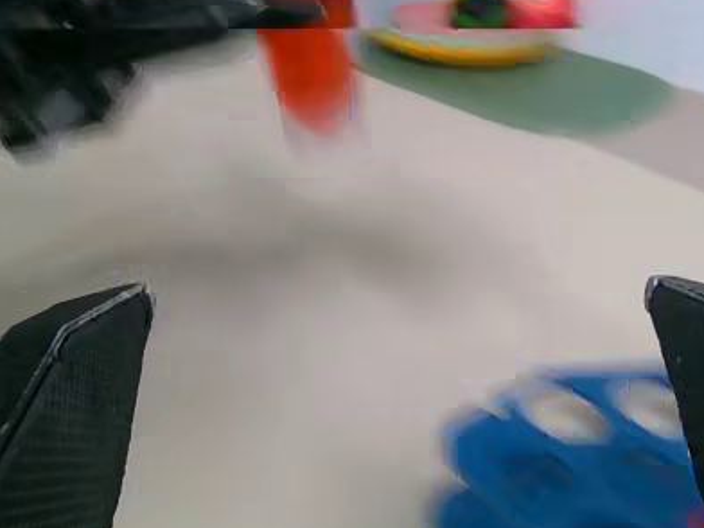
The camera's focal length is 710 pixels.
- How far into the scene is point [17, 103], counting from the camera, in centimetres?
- Roughly 26.3 centimetres.
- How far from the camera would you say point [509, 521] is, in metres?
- About 0.223 metres.
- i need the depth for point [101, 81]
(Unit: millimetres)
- The depth is 264 millimetres.
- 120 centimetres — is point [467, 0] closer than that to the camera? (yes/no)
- yes
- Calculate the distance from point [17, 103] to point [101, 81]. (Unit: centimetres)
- 3.3 centimetres
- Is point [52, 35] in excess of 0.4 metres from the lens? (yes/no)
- no
